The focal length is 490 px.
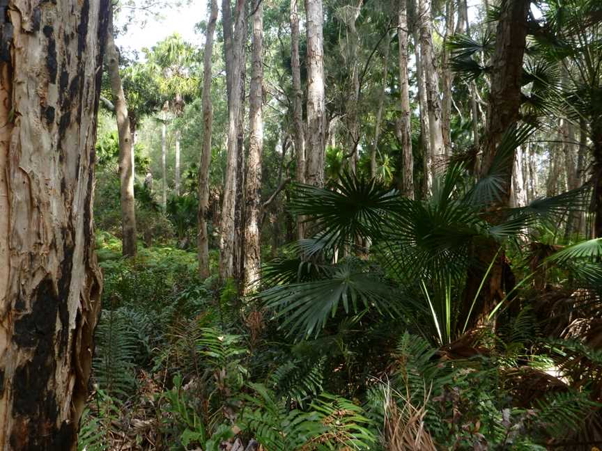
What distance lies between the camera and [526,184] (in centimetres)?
2327

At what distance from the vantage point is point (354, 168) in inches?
751

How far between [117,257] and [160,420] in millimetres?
11170

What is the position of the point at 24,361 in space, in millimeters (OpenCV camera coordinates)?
(-856, 422, 1511)

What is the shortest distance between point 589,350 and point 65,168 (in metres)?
2.93

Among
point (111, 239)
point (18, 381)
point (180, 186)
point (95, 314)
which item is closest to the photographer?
point (18, 381)

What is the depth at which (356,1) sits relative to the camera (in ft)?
69.0

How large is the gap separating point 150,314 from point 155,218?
18156mm

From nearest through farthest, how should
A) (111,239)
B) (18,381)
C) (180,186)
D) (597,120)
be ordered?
(18,381) → (597,120) → (111,239) → (180,186)

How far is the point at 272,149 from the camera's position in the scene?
1027 inches

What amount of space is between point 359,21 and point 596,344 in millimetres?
21108

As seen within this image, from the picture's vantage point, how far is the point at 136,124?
71.6ft

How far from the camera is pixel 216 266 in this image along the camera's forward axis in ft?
53.7

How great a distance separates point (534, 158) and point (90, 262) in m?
33.7

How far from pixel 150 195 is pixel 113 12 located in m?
10.0

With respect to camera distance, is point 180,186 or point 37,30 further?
point 180,186

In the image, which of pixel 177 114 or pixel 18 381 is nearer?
pixel 18 381

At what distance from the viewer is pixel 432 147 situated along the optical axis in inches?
432

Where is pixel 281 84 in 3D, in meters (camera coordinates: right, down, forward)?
(-0.80, -5.85, 20.22)

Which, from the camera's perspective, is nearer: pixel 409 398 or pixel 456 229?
pixel 409 398

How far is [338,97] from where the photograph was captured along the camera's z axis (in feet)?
73.0

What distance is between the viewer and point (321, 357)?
3225 mm

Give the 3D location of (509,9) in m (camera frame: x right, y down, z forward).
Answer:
(2.11, -2.19, 4.94)
